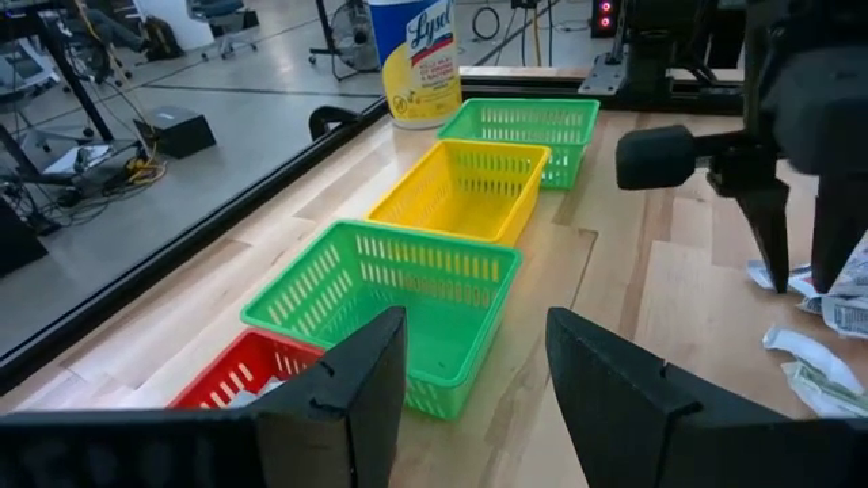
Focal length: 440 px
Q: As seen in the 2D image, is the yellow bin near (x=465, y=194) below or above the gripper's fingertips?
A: Above.
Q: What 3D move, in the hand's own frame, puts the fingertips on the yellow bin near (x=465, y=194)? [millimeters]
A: 17 mm right, 47 mm down and 346 mm forward.
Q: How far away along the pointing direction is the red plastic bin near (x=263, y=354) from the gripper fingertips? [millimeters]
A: 128 mm.
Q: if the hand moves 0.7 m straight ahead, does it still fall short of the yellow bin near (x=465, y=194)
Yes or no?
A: No.
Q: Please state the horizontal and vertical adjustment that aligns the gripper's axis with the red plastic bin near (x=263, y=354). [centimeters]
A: 11.5 cm left and 9.4 cm down.
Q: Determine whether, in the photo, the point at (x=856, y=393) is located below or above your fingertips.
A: Below.
